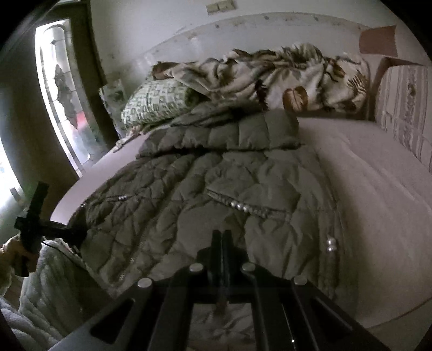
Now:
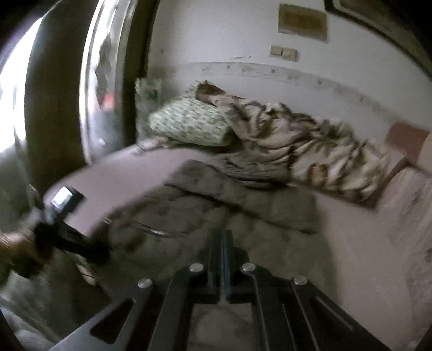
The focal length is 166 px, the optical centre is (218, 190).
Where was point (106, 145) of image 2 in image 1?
[93, 158]
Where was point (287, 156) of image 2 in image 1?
[256, 91]
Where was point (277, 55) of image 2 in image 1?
[216, 11]
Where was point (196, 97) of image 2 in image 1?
[154, 79]
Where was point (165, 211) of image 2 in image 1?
[132, 177]
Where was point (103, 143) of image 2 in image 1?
[90, 157]
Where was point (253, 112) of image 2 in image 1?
[210, 68]
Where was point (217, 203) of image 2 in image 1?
[182, 153]
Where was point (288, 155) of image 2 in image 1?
[256, 90]
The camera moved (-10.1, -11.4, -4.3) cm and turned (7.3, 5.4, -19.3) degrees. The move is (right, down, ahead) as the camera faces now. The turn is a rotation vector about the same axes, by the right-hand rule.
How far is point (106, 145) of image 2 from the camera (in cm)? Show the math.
Same point in image 1: (93, 158)
Lens distortion: too large to triangulate
Depth ≈ 99.5 cm
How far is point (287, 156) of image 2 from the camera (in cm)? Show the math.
Same point in image 1: (256, 91)
Lens distortion: too large to triangulate
Depth ≈ 70.2 cm
